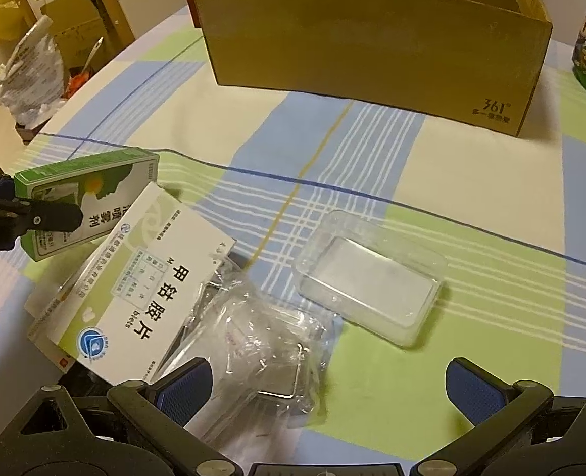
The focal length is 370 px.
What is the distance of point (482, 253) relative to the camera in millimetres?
246

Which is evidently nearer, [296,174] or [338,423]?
[338,423]

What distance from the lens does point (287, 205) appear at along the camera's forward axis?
29.3 centimetres

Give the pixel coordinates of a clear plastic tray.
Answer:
(368, 289)

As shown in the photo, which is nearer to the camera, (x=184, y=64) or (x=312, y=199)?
(x=312, y=199)

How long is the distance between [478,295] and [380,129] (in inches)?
7.13

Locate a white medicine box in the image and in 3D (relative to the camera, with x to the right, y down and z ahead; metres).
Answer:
(145, 285), at (-0.089, 0.027, 0.215)

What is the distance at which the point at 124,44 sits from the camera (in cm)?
99.8

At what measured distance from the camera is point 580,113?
1.095 ft

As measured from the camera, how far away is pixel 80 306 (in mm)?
196

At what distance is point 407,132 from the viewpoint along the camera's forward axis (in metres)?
0.33

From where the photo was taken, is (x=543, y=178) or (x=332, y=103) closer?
(x=543, y=178)

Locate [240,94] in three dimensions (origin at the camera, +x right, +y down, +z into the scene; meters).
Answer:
(-0.060, -0.159, 0.398)

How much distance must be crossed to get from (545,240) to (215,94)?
36.4 cm

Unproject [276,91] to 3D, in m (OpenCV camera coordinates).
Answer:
(-0.020, -0.159, 0.391)

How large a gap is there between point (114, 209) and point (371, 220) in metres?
0.19

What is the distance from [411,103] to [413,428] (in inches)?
11.37

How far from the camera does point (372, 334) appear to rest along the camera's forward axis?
223mm

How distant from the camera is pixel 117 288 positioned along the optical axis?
0.21 m
